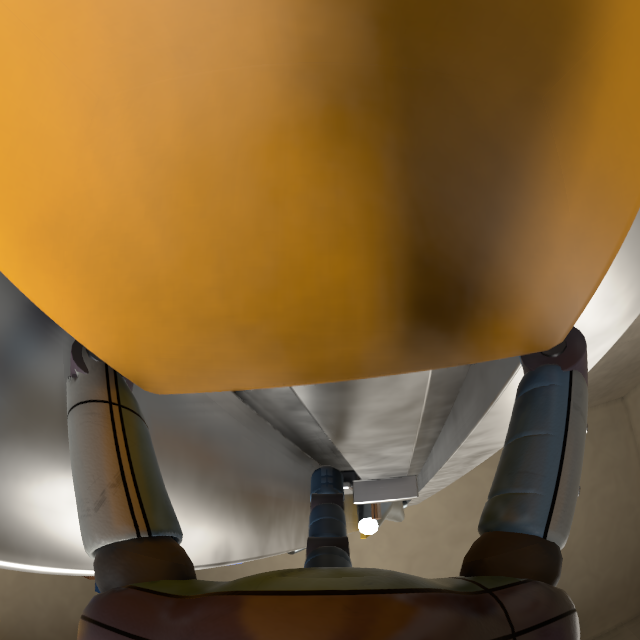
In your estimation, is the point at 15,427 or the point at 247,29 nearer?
the point at 247,29

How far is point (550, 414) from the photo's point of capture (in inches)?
2.04

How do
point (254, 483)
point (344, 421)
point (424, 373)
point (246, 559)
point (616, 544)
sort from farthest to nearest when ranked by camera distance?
point (616, 544) > point (254, 483) > point (246, 559) > point (344, 421) > point (424, 373)

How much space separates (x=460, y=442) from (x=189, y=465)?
0.214 meters

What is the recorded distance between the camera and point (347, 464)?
19.68 inches

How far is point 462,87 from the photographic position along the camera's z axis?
0.059ft

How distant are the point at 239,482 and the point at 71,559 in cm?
15.0

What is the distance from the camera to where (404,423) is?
0.490 ft

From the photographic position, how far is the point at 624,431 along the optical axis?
3.112 meters

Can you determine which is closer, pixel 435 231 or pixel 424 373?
pixel 435 231

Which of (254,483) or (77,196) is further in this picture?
(254,483)

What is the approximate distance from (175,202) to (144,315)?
0.020 meters

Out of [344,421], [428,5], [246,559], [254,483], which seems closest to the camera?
[428,5]

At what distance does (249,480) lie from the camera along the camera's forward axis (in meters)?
0.229

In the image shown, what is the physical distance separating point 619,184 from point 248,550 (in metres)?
0.270

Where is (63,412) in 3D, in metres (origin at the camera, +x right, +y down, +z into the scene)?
(-0.090, 0.033, 0.088)

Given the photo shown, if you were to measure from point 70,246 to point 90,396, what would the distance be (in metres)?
0.041

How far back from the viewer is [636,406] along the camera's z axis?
3036 mm

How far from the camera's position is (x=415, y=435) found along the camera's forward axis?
0.170 metres

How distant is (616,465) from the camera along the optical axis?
2.911 meters

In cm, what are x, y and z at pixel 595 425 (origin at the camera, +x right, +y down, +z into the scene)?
(391.3, 149.8, 333.5)

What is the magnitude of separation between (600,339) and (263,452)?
0.850 ft

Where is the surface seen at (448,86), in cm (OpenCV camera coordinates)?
(0.9, -1.7, 1.8)
